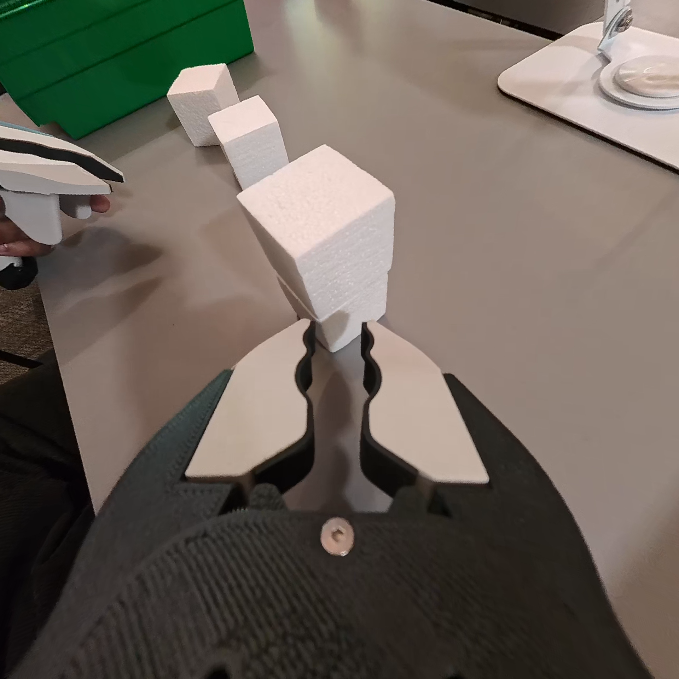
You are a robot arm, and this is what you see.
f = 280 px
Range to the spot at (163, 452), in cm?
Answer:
6.8
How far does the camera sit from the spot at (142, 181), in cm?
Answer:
30.0
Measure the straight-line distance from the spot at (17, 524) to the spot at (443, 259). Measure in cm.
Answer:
38.7
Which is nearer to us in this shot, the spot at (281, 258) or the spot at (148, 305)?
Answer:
spot at (281, 258)
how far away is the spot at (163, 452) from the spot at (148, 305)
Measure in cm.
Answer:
20.4
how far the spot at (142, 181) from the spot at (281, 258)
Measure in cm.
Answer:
28.7
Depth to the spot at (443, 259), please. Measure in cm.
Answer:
21.3
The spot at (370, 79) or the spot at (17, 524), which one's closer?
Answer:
spot at (17, 524)
